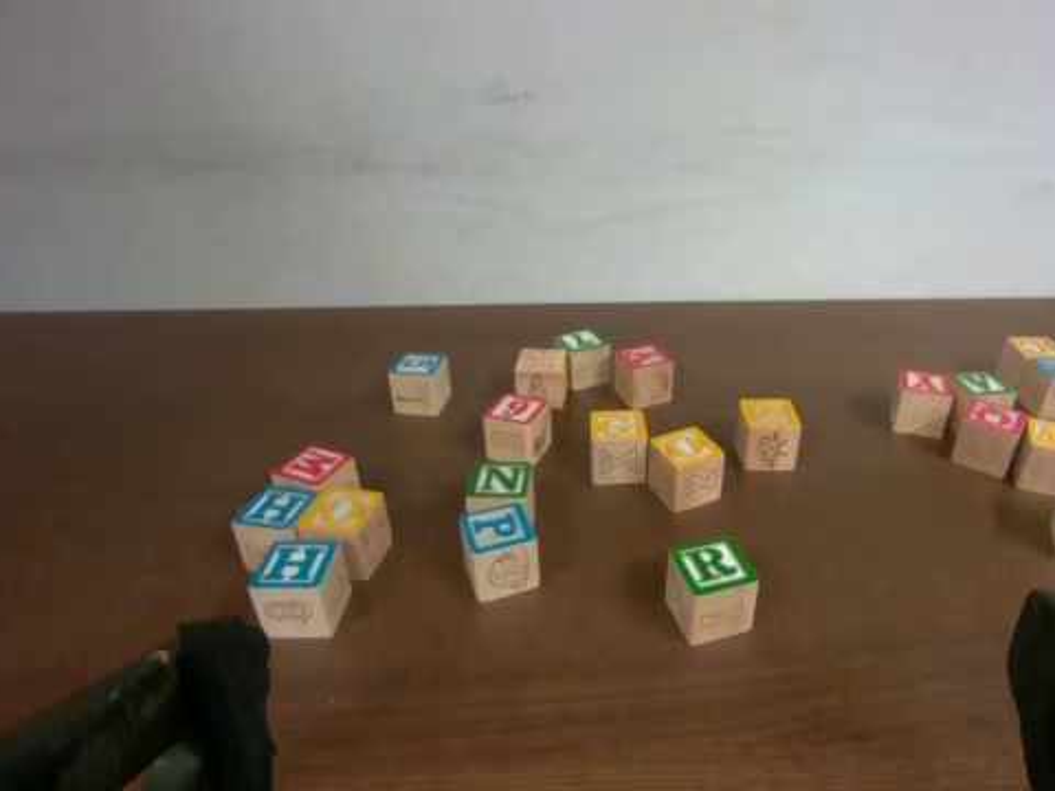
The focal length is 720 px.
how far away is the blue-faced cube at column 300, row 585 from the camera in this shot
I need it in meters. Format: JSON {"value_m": 0.294}
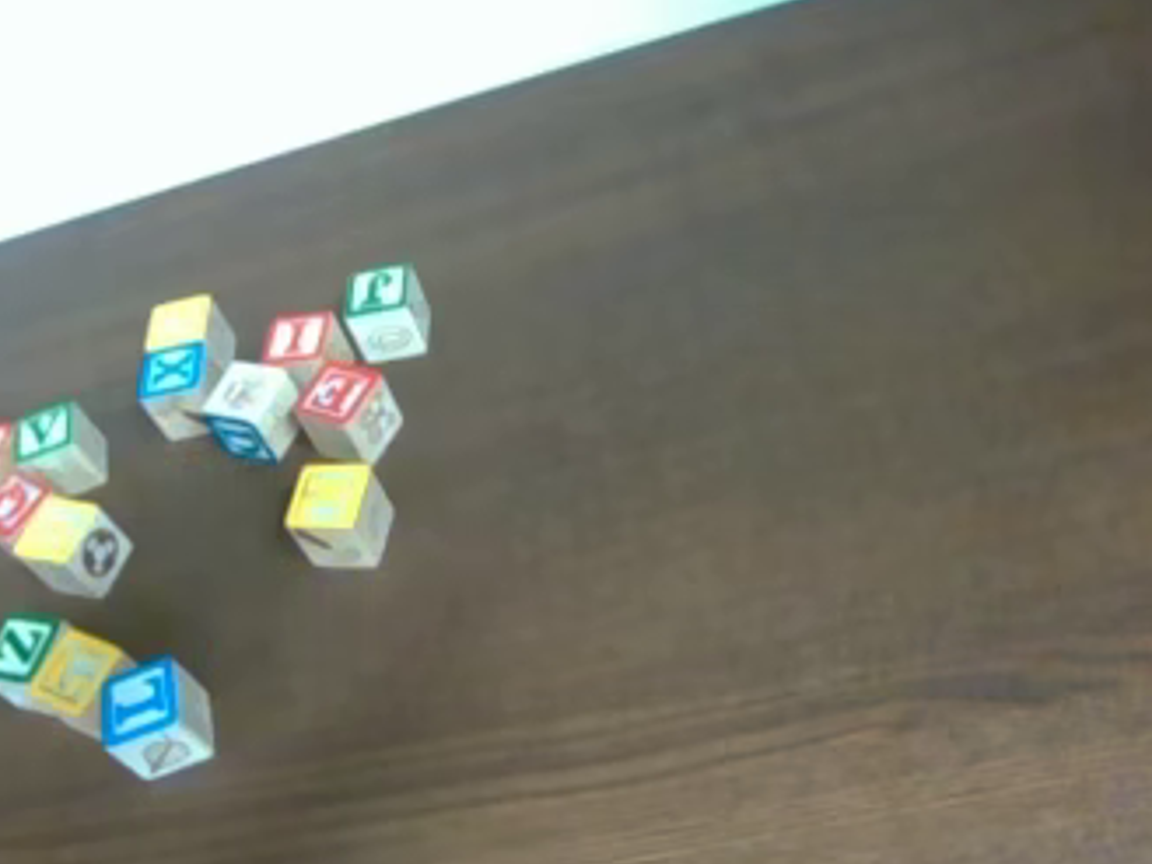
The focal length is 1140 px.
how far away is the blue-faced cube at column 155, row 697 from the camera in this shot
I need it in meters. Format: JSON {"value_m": 0.419}
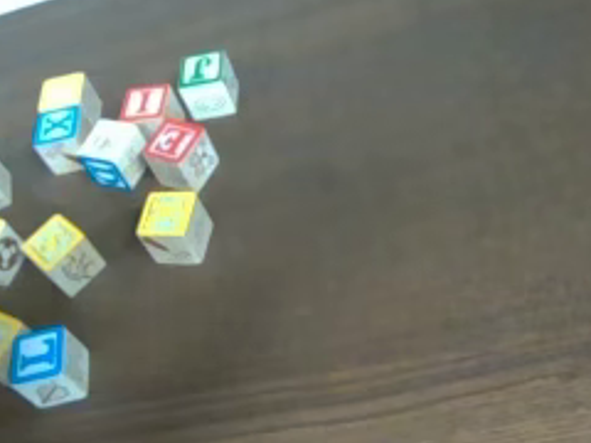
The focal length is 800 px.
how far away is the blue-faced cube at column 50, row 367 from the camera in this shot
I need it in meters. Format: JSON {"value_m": 0.415}
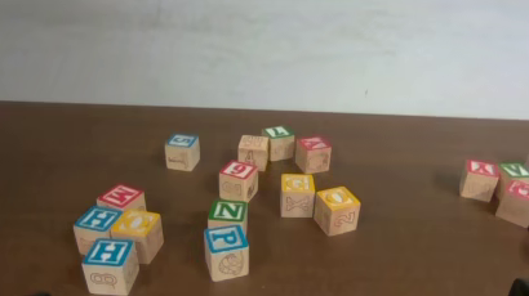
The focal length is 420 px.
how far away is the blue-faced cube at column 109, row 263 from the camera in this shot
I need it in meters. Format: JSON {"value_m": 0.299}
